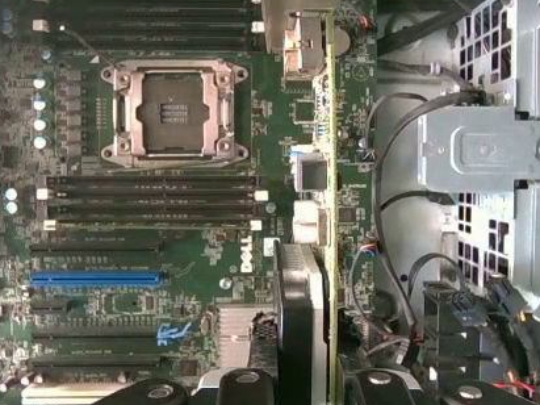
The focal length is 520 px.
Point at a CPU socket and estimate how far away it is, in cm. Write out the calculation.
Position in the image: (172, 104)
Endpoints: (114, 114), (233, 114)
Size in the image = 233 - 114 = 119 px
Real size: about 8.3 cm
Depth = focal length * real size / size in the image = 520 * 8.3 / 119 = 36.3 cm
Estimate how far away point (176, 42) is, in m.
0.363
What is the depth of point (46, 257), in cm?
36.3
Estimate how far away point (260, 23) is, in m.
0.347
